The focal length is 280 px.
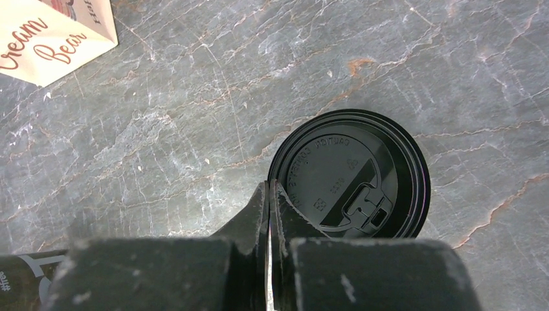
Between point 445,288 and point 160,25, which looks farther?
point 160,25

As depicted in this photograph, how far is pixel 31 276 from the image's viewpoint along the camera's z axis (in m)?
0.207

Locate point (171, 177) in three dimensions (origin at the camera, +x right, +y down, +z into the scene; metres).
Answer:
(-0.091, 0.019, 0.250)

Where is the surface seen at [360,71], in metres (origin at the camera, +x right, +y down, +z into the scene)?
(0.066, -0.063, 0.209)

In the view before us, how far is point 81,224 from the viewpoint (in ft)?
0.909

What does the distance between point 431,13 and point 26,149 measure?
0.419 m

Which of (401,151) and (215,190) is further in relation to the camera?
(215,190)

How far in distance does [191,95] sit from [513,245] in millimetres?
260

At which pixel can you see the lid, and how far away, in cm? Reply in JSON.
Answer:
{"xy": [336, 168], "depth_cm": 20.2}

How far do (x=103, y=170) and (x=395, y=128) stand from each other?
10.59 inches

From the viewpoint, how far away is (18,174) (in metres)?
0.314

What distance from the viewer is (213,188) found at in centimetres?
23.6

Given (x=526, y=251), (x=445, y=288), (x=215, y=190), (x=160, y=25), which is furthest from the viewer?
(x=160, y=25)

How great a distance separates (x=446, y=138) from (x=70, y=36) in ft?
1.091

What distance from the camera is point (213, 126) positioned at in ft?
0.794

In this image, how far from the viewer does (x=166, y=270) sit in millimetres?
31

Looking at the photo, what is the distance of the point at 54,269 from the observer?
0.747ft

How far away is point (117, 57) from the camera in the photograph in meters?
0.286
